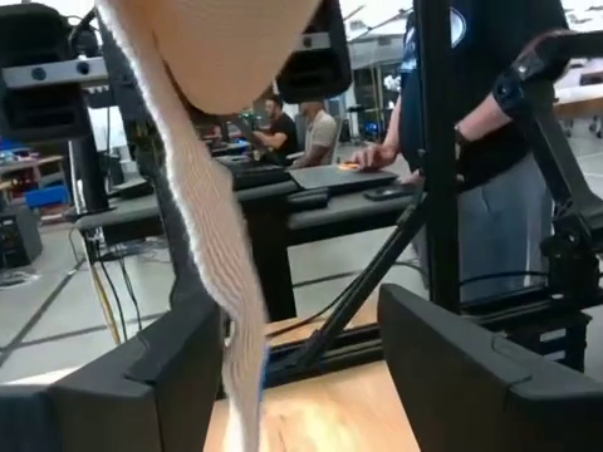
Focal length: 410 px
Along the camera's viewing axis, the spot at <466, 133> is 94.8 centimeters out.
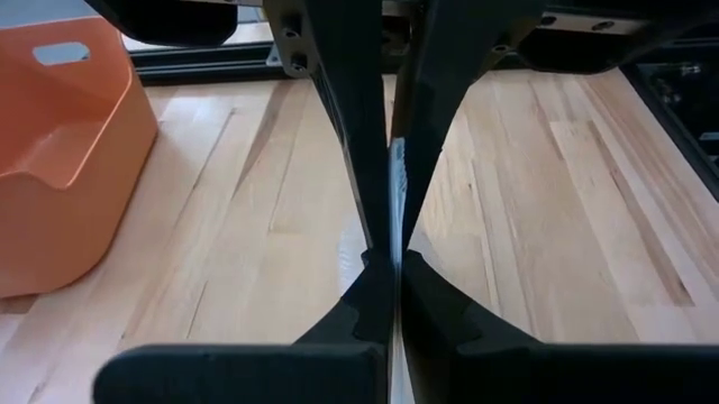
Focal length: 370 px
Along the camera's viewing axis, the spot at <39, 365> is 26.7 centimeters out.
